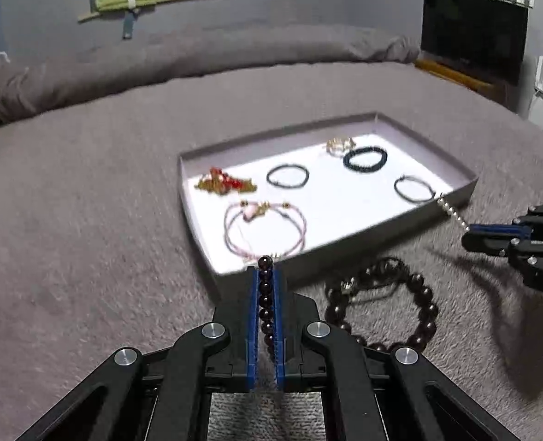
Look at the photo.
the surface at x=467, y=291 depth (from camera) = 18.6 cm
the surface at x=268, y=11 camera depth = 184.6 cm
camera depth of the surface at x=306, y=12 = 194.3 cm
